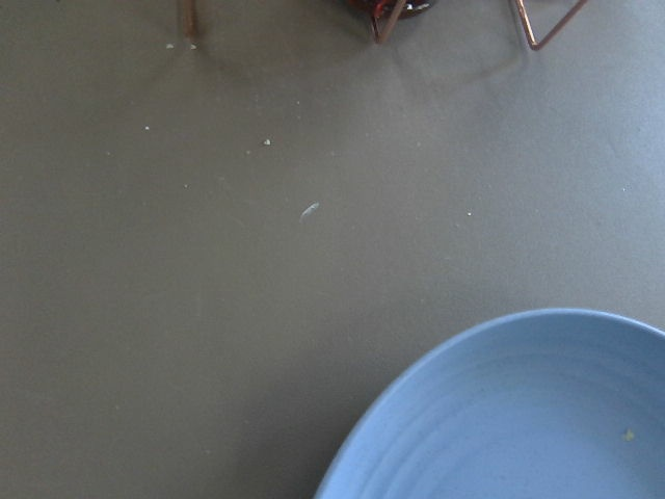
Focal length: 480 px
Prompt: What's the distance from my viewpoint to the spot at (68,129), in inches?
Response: It's about 7.5 inches away.

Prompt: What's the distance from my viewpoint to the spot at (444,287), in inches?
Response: It's about 8.3 inches away.

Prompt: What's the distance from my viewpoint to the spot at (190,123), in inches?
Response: It's about 8.0 inches away.

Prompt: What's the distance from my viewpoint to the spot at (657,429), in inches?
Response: It's about 8.2 inches away.

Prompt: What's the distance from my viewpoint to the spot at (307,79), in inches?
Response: It's about 8.7 inches away.

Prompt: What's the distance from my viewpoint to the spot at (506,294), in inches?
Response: It's about 8.5 inches away.

